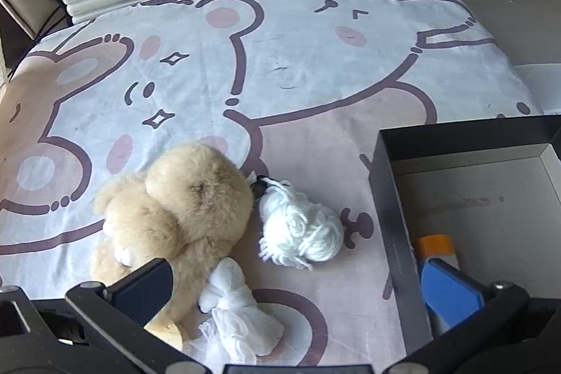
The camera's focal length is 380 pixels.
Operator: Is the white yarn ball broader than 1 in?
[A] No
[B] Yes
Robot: [B]
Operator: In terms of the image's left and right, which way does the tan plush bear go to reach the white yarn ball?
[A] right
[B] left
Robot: [A]
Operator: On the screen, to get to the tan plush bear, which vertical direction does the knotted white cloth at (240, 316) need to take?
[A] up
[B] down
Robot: [A]
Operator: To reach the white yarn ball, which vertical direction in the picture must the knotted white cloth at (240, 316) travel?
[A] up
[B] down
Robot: [A]
